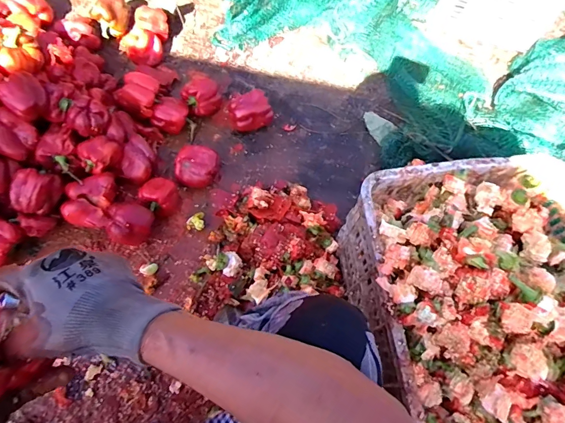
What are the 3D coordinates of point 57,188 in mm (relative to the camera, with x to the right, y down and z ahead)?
(-354, -36, 617)

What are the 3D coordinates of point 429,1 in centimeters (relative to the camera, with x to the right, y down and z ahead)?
(36.9, -52.9, 98.7)

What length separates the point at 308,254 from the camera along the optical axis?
0.71 meters

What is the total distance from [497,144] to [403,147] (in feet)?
0.65

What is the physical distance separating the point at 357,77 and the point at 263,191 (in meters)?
0.41

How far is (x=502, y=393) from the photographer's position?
452 mm

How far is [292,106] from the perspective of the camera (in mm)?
907

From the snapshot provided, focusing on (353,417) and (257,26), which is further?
(257,26)

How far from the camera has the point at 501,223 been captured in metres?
0.59

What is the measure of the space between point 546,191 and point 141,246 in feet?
2.22

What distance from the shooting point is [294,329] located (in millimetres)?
332

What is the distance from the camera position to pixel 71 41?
0.73 meters

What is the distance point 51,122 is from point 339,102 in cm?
60.2

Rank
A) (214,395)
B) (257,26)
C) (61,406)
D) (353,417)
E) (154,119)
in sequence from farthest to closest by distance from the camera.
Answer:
(257,26) → (154,119) → (61,406) → (214,395) → (353,417)

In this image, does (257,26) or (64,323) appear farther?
(257,26)

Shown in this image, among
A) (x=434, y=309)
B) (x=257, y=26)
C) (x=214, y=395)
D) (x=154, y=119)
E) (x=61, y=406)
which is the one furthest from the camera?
(x=257, y=26)

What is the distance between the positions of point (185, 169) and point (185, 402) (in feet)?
1.31

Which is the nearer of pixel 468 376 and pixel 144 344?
pixel 144 344

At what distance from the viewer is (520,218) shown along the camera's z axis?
1.864 feet

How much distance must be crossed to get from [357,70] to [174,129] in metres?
0.47

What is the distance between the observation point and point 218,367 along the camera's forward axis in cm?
26.8

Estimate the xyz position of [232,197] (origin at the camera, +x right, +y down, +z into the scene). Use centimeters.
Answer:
(-9.8, -2.8, 77.4)

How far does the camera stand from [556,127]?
88.6 centimetres
